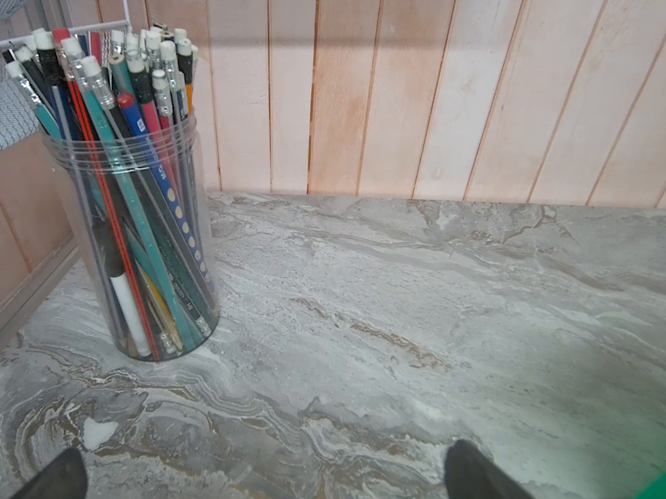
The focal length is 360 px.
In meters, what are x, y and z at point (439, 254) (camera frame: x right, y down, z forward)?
(0.097, 0.005, 0.371)

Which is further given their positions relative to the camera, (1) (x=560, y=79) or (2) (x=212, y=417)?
(1) (x=560, y=79)

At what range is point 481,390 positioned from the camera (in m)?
0.255

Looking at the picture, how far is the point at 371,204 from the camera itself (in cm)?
43.6

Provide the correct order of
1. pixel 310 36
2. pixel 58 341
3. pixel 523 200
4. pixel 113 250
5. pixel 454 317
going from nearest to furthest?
1. pixel 113 250
2. pixel 58 341
3. pixel 454 317
4. pixel 310 36
5. pixel 523 200

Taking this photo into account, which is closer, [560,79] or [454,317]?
[454,317]

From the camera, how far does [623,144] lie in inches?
18.62

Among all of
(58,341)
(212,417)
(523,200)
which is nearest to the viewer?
(212,417)

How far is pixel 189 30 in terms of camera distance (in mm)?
370

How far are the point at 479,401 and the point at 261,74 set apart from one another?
13.99 inches

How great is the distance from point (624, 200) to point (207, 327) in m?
0.515

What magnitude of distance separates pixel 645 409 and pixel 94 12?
55.5 cm

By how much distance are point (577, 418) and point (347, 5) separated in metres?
0.374

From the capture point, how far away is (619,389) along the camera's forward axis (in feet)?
0.884

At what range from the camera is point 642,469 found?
0.227 meters

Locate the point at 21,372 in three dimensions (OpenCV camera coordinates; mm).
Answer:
(-216, 80, 217)

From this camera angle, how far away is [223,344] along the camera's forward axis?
0.843ft

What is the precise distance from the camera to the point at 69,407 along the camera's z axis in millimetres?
204

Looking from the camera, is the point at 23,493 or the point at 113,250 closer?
the point at 23,493

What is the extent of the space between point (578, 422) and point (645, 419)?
41 mm

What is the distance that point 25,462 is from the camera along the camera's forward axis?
0.176 m

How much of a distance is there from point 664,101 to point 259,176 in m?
0.441

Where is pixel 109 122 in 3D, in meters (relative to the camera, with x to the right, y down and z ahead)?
(-0.103, -0.055, 0.152)
